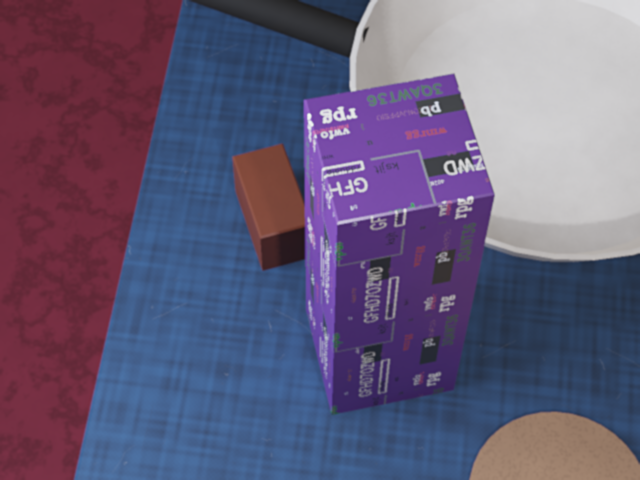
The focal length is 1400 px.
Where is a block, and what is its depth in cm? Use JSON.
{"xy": [271, 205], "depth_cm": 76.1}
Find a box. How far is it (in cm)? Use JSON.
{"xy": [392, 238], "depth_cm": 58.9}
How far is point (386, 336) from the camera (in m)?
0.671
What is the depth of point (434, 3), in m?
0.858
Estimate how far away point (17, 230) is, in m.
1.825
